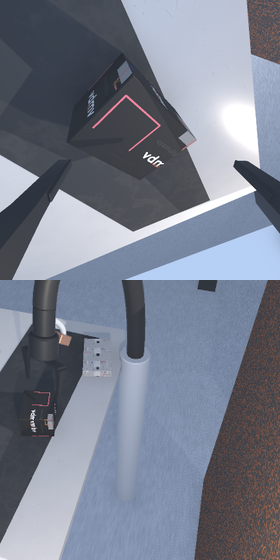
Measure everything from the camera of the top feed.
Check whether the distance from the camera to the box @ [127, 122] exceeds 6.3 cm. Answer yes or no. Yes
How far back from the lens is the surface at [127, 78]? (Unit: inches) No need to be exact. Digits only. 5
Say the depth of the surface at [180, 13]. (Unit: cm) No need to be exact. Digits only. 15
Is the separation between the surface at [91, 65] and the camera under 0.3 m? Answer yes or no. Yes
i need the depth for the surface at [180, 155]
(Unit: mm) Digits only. 285
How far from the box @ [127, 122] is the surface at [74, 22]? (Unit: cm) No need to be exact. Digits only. 10
